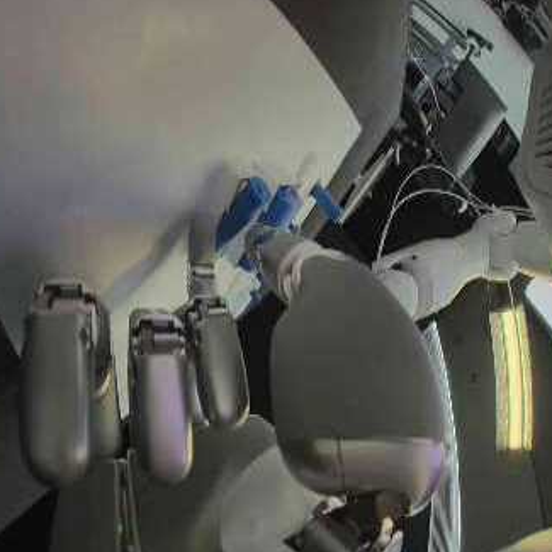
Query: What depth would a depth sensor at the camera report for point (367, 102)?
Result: From where the picture was taken, point (367, 102) is about 24.7 centimetres away.
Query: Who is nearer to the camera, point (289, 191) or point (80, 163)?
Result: When point (289, 191) and point (80, 163) are compared by distance to the camera, the closer is point (80, 163).
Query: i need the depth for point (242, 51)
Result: The scene depth at point (242, 51) is 7.3 centimetres.
